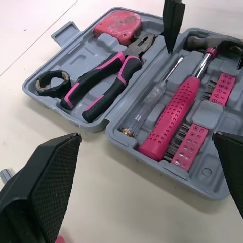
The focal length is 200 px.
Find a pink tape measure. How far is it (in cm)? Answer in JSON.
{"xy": [117, 23], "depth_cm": 29.1}
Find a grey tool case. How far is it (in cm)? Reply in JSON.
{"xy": [215, 176], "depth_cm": 17.5}
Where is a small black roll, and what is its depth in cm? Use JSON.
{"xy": [51, 83], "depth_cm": 25.1}
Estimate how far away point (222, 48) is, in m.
0.248
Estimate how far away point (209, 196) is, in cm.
15.4
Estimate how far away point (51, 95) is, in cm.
23.6
